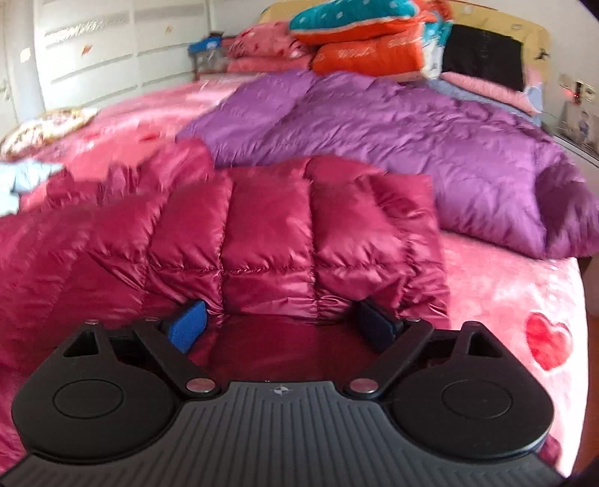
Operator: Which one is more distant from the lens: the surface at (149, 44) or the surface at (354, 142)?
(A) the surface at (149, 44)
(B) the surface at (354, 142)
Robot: (A) the surface at (149, 44)
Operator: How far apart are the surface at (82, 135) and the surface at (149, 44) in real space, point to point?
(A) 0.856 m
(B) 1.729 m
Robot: (B) 1.729 m
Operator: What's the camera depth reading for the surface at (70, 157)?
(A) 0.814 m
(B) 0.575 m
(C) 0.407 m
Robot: (C) 0.407 m
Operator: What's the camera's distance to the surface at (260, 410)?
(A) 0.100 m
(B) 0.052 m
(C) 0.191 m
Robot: (B) 0.052 m
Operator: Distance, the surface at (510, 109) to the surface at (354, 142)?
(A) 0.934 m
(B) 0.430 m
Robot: (A) 0.934 m
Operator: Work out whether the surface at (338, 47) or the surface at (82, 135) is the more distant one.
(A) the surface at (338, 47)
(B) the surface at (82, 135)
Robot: (A) the surface at (338, 47)
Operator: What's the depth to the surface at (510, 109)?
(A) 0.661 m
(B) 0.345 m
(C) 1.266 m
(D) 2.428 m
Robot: (A) 0.661 m
